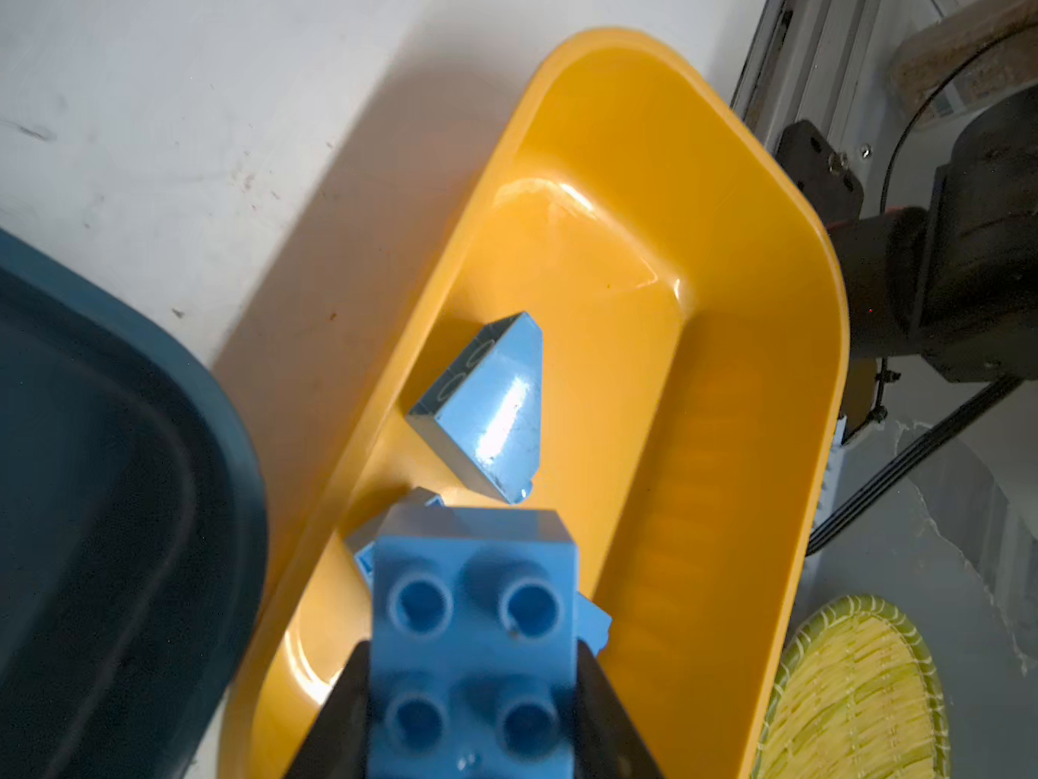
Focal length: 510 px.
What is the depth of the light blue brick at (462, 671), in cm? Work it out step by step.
True size ≈ 3.1 cm
Edge pixels: (370, 669), (577, 674)
Apparent size = √((577 - 370)² + (674 - 669)²) = 207 px
Distance = focal length · true size / apparent size = 510 · 3.1 / 207 = 7.6 cm
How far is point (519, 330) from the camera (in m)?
0.169
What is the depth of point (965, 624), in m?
0.351
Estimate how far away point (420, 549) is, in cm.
7.6
